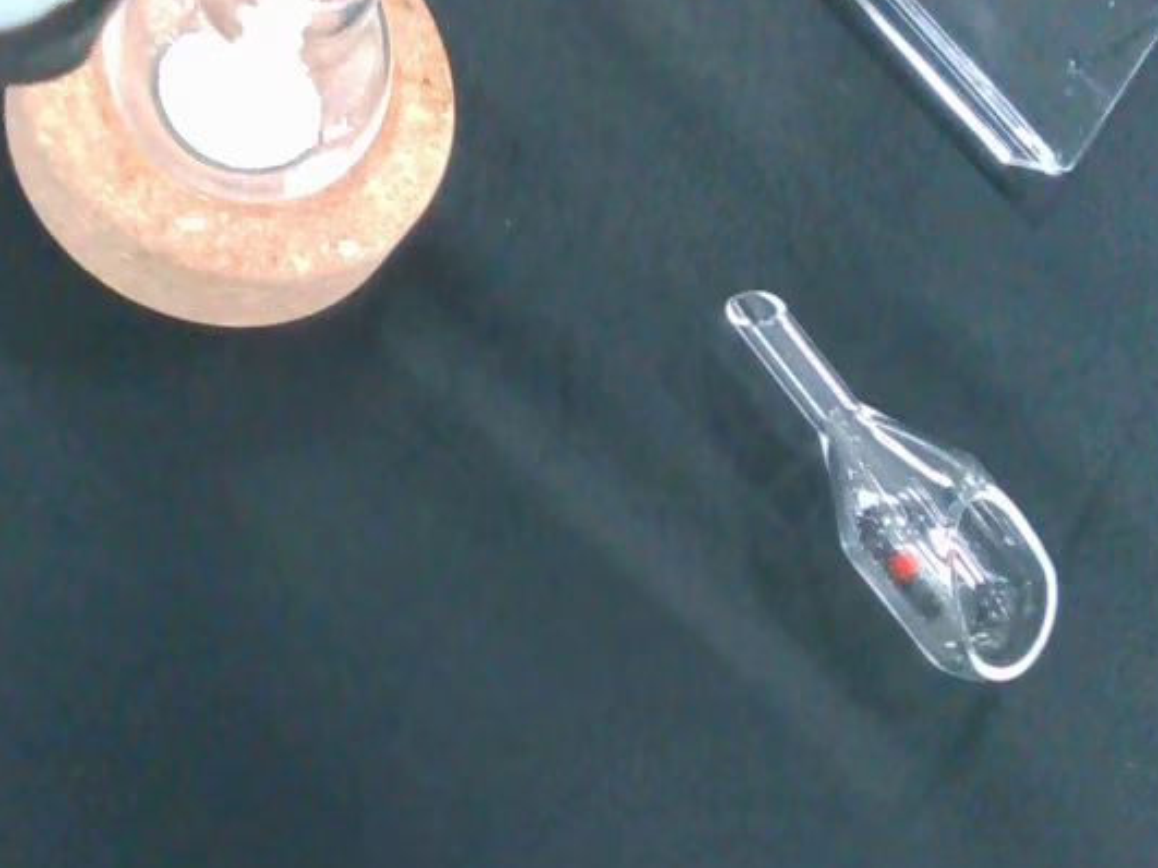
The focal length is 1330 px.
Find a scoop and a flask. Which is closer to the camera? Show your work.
Scoop: at (903, 502), depth ≈ 30.1 cm
Flask: at (251, 81), depth ≈ 23.7 cm
Comparison: 23.7 < 30.1
Closer: flask
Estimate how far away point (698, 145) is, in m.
0.31
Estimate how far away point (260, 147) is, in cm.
24.0
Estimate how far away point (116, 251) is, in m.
0.23
